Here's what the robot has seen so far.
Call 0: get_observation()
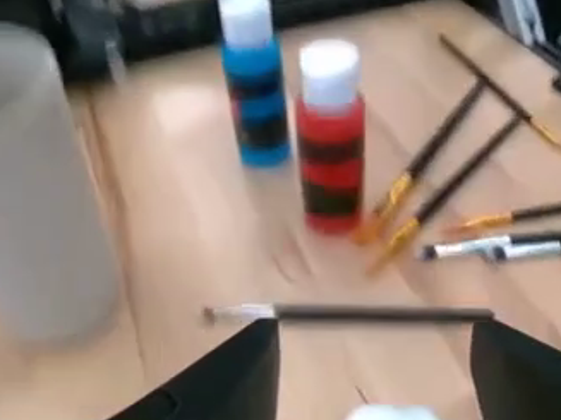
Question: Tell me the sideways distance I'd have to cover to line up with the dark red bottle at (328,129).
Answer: 0.011 metres left

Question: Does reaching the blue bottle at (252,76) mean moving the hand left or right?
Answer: left

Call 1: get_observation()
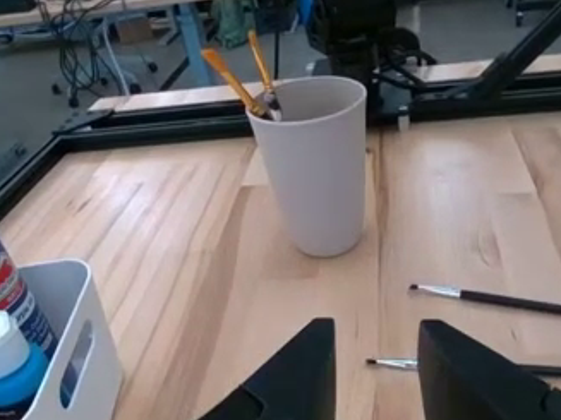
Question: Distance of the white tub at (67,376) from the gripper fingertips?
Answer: 0.234 metres

